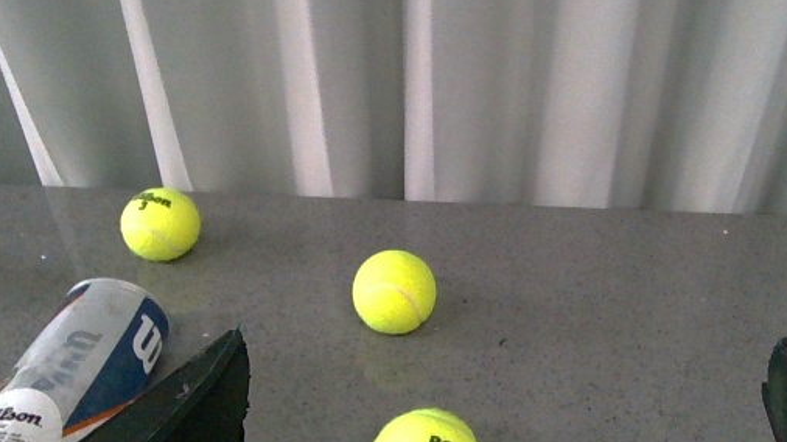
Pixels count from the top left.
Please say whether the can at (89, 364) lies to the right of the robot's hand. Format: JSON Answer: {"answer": false}
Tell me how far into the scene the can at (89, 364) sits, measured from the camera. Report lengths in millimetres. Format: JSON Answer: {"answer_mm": 393}
